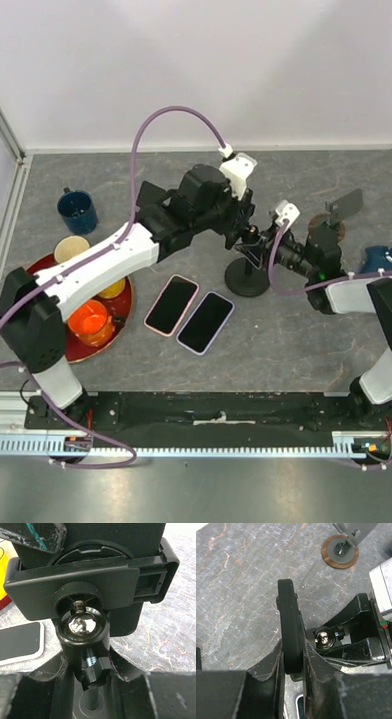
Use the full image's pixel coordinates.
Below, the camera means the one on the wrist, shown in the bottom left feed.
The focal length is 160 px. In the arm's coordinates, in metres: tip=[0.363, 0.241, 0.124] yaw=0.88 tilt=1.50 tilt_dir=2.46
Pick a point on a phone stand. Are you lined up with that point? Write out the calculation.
Phone stand: pixel (79, 584)
Where the gripper would land, going straight down: (89, 643)
Error right in the picture ≈ 0.006 m, ignoring height (the point only appears left of the landing spot because of the viewpoint)
Error up in the picture ≈ -0.009 m, ignoring height (the point only appears above the landing spot because of the viewpoint)
Picture right, in the arm's axes = (cos(yaw), sin(yaw)) = (cos(0.88), sin(0.88)) = (0.637, 0.771)
Picture up, in the arm's axes = (-sin(yaw), cos(yaw)) = (-0.771, 0.637)
Move = error right · picture right + error up · picture up = 0.006 · (0.637, 0.771) + (-0.009) · (-0.771, 0.637) = (0.011, -0.001) m
Goal = tip + move = (0.363, 0.241) + (0.011, -0.001) = (0.374, 0.240) m
Length of the move = √(0.011² + (-0.001)²) = 0.011 m
Lined up (within 0.02 m)? 0.011 < 0.02, so yes
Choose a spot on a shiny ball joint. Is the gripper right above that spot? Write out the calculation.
Shiny ball joint: pixel (82, 626)
Where the gripper would land, going straight down: (89, 643)
Error right in the picture ≈ 0.006 m, ignoring height (the point only appears left of the landing spot because of the viewpoint)
Error up in the picture ≈ -0.026 m, ignoring height (the point only appears above the landing spot because of the viewpoint)
Picture right, in the arm's axes = (cos(yaw), sin(yaw)) = (cos(0.88), sin(0.88)) = (0.637, 0.771)
Picture up, in the arm's axes = (-sin(yaw), cos(yaw)) = (-0.771, 0.637)
Move = error right · picture right + error up · picture up = 0.006 · (0.637, 0.771) + (-0.026) · (-0.771, 0.637) = (0.024, -0.012) m
Goal = tip + move = (0.363, 0.241) + (0.024, -0.012) = (0.387, 0.229) m
Length of the move = √(0.024² + (-0.012)²) = 0.027 m
Lined up (within 0.02 m)? 0.027 ≥ 0.02, so no
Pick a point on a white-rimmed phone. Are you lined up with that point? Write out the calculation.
White-rimmed phone: pixel (6, 643)
Where the gripper would land, going straight down: (89, 643)
Error right in the picture ≈ -0.166 m
Error up in the picture ≈ 0.069 m
Picture right, in the arm's axes = (cos(yaw), sin(yaw)) = (cos(0.88), sin(0.88)) = (0.637, 0.771)
Picture up, in the arm's axes = (-sin(yaw), cos(yaw)) = (-0.771, 0.637)
Move = error right · picture right + error up · picture up = -0.166 · (0.637, 0.771) + 0.069 · (-0.771, 0.637) = (-0.159, -0.084) m
Goal = tip + move = (0.363, 0.241) + (-0.159, -0.084) = (0.204, 0.157) m
Length of the move = √((-0.159)² + (-0.084)²) = 0.180 m
Lined up (within 0.02 m)? 0.180 ≥ 0.02, so no
